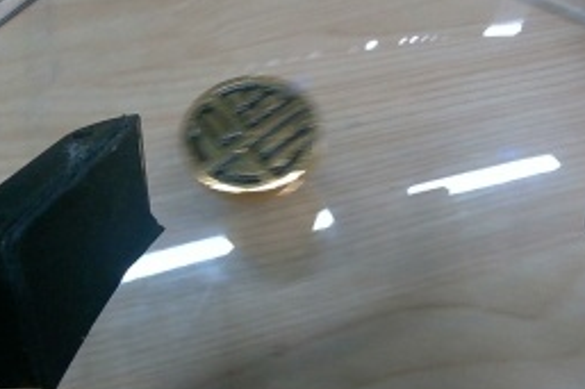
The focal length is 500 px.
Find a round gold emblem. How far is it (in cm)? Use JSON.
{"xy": [253, 133], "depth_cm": 11.8}
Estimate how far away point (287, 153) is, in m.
0.12
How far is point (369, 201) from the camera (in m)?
0.14
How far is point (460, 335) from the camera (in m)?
0.12
